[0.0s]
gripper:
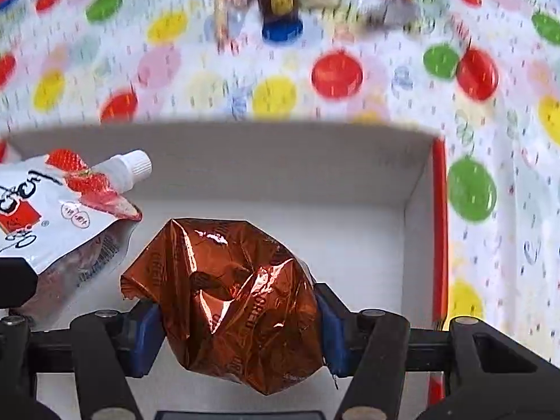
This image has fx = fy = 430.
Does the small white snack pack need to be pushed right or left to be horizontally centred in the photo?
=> right
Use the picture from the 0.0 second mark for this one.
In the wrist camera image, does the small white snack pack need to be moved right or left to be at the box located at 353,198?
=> right
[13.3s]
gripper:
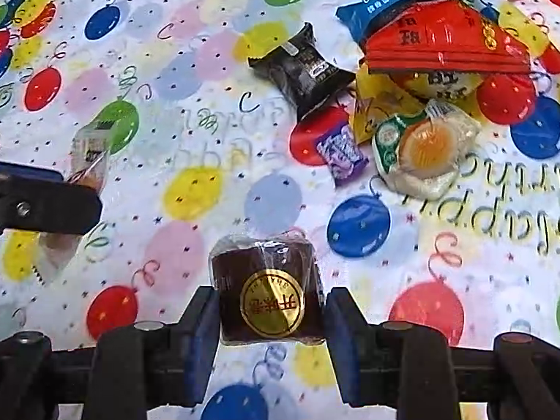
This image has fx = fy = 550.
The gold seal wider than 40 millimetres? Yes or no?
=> No
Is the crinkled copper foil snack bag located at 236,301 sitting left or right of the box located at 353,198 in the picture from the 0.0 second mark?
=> left
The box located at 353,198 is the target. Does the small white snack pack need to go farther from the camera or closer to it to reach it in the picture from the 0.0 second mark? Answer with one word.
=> farther
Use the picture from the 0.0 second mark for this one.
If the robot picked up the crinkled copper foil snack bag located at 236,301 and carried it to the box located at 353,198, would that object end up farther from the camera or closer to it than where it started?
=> farther
